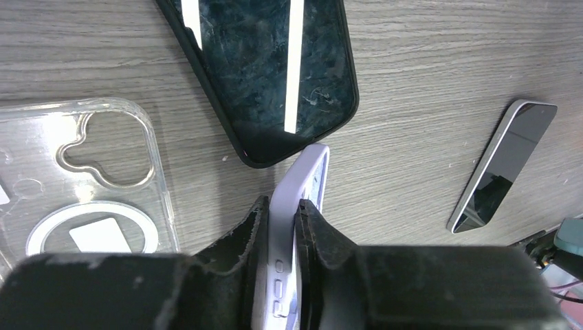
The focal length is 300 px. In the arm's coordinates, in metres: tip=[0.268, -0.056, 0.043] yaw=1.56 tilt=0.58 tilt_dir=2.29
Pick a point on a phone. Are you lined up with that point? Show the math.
Phone: pixel (529, 116)
Going straight down, the gripper lands at: (261, 172)
Error right in the picture ≈ 0.253 m
Error up in the picture ≈ 0.000 m
Picture right, in the arm's axes = (cos(yaw), sin(yaw)) = (cos(1.56), sin(1.56)) = (0.011, 1.000)
Picture up, in the arm's axes = (-sin(yaw), cos(yaw)) = (-1.000, 0.011)
Move = error right · picture right + error up · picture up = 0.253 · (0.011, 1.000) + 0.000 · (-1.000, 0.011) = (0.003, 0.253) m
Target = tip + move = (0.268, -0.056) + (0.003, 0.253) = (0.271, 0.197) m
Distance to move = √(0.003² + 0.253²) = 0.253 m
Lined up (within 0.02 m)? 0.253 ≥ 0.02, so no
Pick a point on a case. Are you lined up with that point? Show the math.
Case: pixel (63, 203)
Going straight down, the gripper lands at: (261, 172)
Error right in the picture ≈ -0.096 m
Error up in the picture ≈ 0.008 m, after correcting for the viewing angle (in raw pixels, the point is below the landing spot)
Picture right, in the arm's axes = (cos(yaw), sin(yaw)) = (cos(1.56), sin(1.56)) = (0.011, 1.000)
Picture up, in the arm's axes = (-sin(yaw), cos(yaw)) = (-1.000, 0.011)
Move = error right · picture right + error up · picture up = -0.096 · (0.011, 1.000) + 0.008 · (-1.000, 0.011) = (-0.009, -0.096) m
Target = tip + move = (0.268, -0.056) + (-0.009, -0.096) = (0.259, -0.152) m
Distance to move = √((-0.009)² + (-0.096)²) = 0.096 m
Lined up (within 0.02 m)? 0.096 ≥ 0.02, so no
